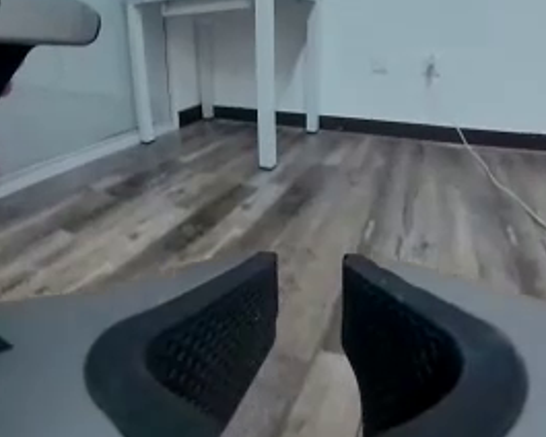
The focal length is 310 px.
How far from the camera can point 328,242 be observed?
0.84 metres

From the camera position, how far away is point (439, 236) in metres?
0.80

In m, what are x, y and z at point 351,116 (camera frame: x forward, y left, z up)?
(1.540, -0.411, 0.519)

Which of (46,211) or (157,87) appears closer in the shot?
(46,211)

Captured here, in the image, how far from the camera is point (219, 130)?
170.6cm

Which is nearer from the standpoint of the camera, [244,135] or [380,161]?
[380,161]

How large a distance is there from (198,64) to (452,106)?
1.49 metres

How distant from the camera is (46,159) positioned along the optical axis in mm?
1197

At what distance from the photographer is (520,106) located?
1.13 m

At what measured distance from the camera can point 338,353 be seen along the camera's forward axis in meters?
0.56

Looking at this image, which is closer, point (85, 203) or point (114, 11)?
point (85, 203)

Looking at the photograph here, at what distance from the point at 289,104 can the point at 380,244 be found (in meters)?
1.12

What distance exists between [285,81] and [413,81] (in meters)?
0.69

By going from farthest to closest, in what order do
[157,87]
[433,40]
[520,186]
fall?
[157,87]
[433,40]
[520,186]

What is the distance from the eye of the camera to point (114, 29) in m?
1.22

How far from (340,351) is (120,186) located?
37.16 inches

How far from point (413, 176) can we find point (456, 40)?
69.7 cm

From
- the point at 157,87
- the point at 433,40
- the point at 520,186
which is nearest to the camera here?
the point at 520,186

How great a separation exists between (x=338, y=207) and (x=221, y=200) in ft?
1.24

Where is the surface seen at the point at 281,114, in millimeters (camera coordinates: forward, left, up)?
(1705, -40, 581)

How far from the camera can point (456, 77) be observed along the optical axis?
1.20 meters

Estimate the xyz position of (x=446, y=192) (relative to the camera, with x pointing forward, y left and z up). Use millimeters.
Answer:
(990, -588, 58)

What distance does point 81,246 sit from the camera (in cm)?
82.3
